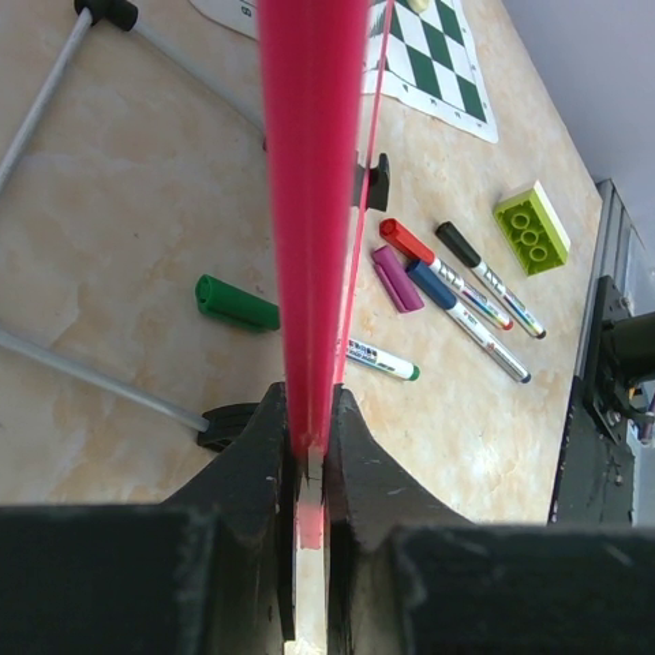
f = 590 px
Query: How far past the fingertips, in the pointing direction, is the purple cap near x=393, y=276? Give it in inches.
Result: 6.1 in
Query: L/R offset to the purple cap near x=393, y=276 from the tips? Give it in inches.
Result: Right: 1.9 in
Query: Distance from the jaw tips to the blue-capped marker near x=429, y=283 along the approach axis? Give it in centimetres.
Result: 16.8 cm
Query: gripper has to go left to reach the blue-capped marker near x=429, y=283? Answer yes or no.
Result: No
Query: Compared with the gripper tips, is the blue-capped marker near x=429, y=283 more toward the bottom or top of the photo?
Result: Top
